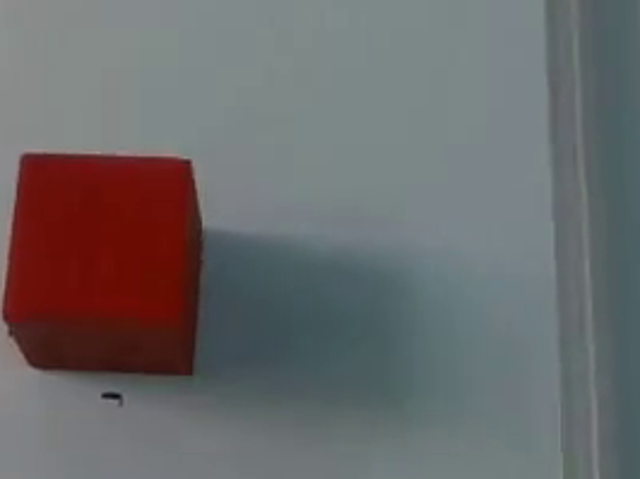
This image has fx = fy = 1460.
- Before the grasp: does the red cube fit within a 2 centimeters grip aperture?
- No.
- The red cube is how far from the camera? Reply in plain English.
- Close to 39.4 centimeters.
